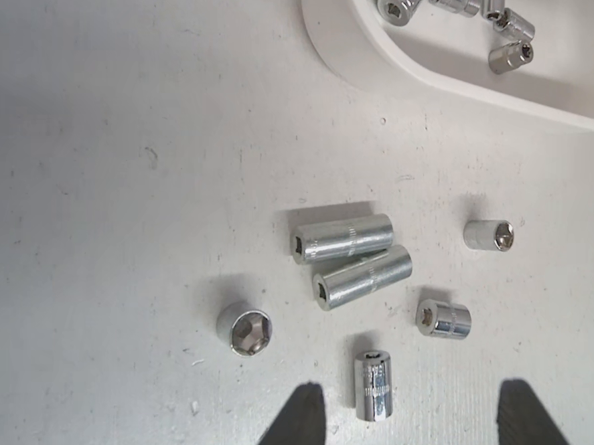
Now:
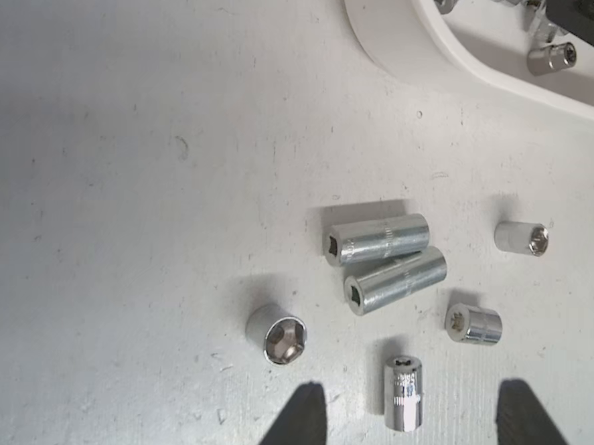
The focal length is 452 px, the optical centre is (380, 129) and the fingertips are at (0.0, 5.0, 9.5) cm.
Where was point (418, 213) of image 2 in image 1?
[383, 213]
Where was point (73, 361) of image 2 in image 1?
[51, 355]
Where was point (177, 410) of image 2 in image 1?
[151, 402]
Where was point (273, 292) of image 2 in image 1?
[243, 290]
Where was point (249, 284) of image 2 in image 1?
[219, 283]
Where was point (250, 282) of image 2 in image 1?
[220, 281]
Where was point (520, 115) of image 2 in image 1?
[484, 119]
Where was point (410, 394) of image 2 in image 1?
[378, 385]
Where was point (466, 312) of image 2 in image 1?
[434, 307]
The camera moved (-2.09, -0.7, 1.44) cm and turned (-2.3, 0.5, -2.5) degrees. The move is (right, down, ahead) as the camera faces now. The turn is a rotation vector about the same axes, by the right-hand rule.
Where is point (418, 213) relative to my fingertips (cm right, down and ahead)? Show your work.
Match in image 1: (383, 213)
Lens distortion: small
Corrected for the turn = (383, 213) rotated by (2.3, -0.5, 2.5) degrees = (376, 194)
Disparity in x = 376 - 418 = -42 px
Pixels from centre = 376 - 380 = -4 px
Depth = (focal length × move right - pixels from centre × move ahead) / disparity = (452 × (-2.09) - (-4) × 1.44) / (-42) = (-944.68 - (-5.76)) / (-42) = -938.92 / (-42) = 22.4 cm
Right of the camera ≈ 1.8 cm
Down from the camera ≈ 3.9 cm
From the fingertips = (right, down, depth) - fingertips = (1.8, 3.9, 22.4) - (0.0, 5.0, 9.5) = (1.8, -1.1, 12.9) cm
Between the fingers? no
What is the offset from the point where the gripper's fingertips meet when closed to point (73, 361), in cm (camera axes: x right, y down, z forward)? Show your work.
Match in image 1: (51, 355)
Lens distortion: small
Corrected for the turn = (51, 355) rotated by (2.3, -0.5, 2.5) degrees = (42, 320)
Disparity in y = 320 - 361 = -41 px
Pixels from centre = 320 - 129 = 191 px
Depth = (focal length × move down - pixels from centre × move ahead) / disparity = (452 × (-0.7) - 191 × 1.44) / (-41) = (-316.4 - 275.04) / (-41) = -591.44 / (-41) = 14.4 cm
Right of the camera ≈ -9.9 cm
Down from the camera ≈ 6.9 cm
From the fingertips = (right, down, depth) - fingertips = (-9.9, 6.9, 14.4) - (0.0, 5.0, 9.5) = (-9.9, 1.9, 4.9) cm
Between the fingers? no
